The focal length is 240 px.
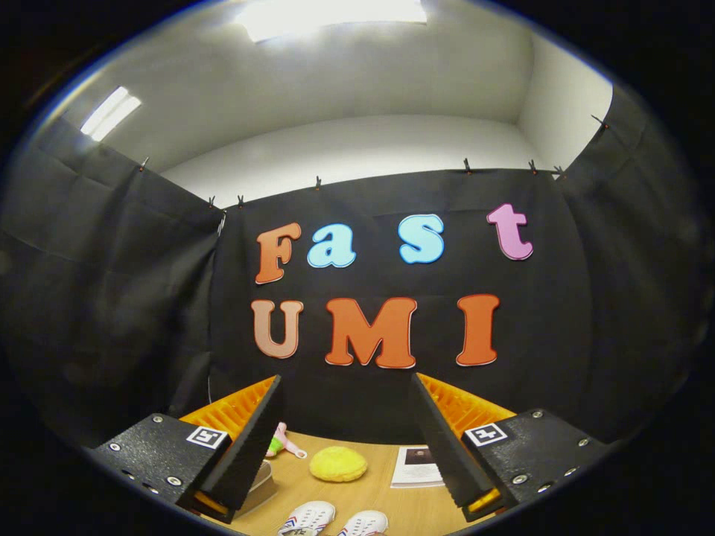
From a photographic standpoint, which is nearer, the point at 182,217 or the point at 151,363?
the point at 151,363

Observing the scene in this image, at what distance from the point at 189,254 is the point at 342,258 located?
919 millimetres

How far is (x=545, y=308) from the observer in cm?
68.8

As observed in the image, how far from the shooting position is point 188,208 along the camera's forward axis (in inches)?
48.17

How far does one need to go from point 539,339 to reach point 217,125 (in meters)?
3.490

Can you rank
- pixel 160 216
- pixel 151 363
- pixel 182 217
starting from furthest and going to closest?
pixel 182 217 > pixel 160 216 > pixel 151 363

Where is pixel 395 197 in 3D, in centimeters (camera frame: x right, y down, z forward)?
(17.6, -37.5, 108.5)

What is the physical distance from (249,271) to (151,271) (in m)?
0.559

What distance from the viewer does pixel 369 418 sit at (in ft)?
2.556

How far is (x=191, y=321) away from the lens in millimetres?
1062

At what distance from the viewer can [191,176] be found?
2.561 meters

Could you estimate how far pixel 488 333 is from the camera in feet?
2.442

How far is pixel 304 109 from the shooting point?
2.020m

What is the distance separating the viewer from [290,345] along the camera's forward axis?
1.009 m

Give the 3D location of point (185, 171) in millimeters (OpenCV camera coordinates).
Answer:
(-2502, -1670, 2662)

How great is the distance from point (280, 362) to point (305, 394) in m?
0.211

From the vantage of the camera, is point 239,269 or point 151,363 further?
point 239,269
